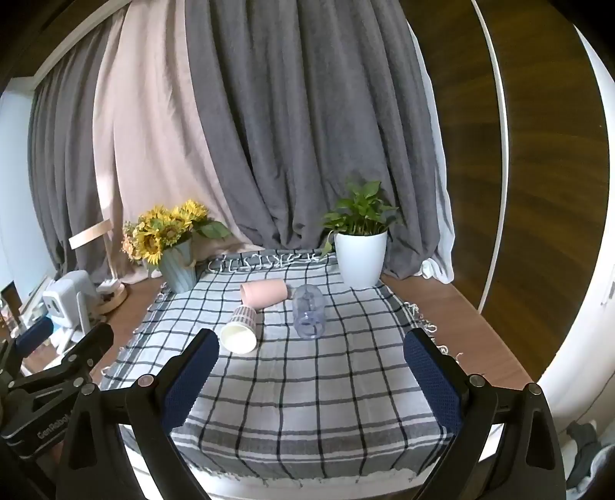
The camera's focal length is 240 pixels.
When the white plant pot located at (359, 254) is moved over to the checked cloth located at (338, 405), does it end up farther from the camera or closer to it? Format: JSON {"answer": "closer"}
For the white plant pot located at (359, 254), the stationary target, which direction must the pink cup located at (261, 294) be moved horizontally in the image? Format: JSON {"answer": "right"}
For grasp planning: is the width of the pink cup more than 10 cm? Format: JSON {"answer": false}
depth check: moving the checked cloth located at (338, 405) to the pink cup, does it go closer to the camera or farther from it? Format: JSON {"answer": "farther"}
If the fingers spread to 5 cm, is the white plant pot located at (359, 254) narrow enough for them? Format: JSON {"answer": false}
